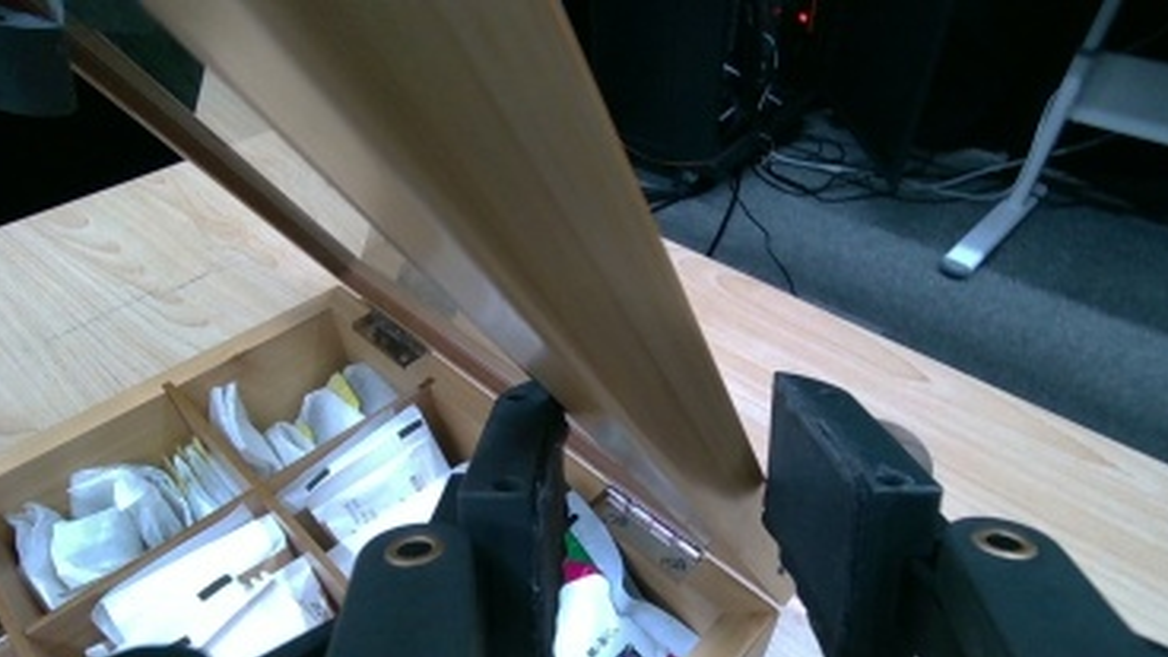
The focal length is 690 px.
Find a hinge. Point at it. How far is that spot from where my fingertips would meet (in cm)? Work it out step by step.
Where the fingertips would meet: at (665, 433), depth ≈ 11.2 cm
Hinge: at (639, 528), depth ≈ 21.8 cm
Forward = object depth - fingertip depth = 21.8 - 11.2 = 10.6 cm
Right of the fingertips ≈ 0.0 cm
Down from the fingertips ≈ 3.8 cm
Distance = √(forward² + right² + down²) = √(10.6² + 0.0² + 3.8²) = 11.3 cm
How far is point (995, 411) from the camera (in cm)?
35.6
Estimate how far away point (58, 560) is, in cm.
21.8
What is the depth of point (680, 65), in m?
1.521
